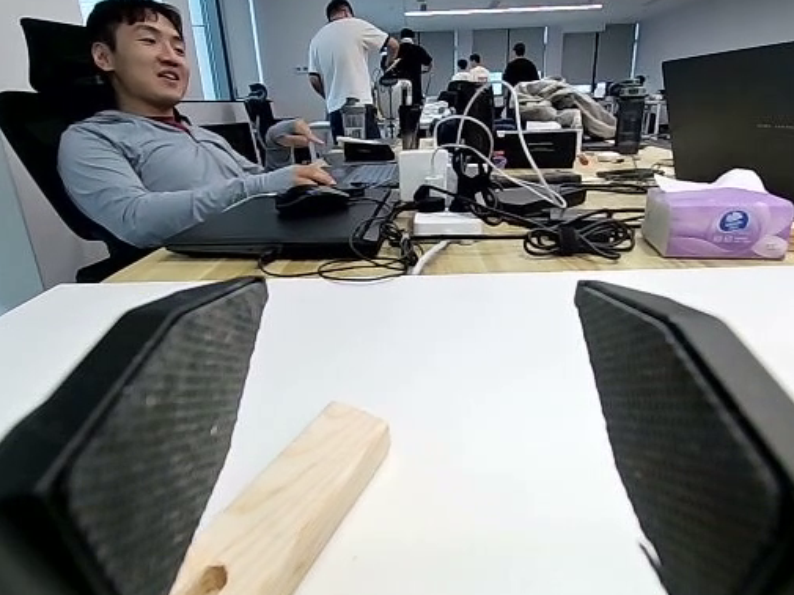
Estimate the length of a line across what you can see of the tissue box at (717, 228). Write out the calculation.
Actual size ≈ 7.8 cm
Edge pixels: (717, 256), (719, 187)
Size in the image = sqrt((719 - 717)^2 + (256 - 187)^2) = 69 px
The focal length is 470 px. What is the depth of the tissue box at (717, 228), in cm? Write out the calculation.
Distance from the camera = focal length * actual size / size in the image = 470 * 7.8 / 69 = 53.1 cm
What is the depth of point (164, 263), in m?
0.574
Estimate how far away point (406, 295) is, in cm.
43.9
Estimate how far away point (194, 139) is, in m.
0.994
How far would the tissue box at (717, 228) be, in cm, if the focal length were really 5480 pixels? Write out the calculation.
Distance from the camera = focal length * actual size / size in the image = 5480 * 7.8 / 69 = 619.5 cm
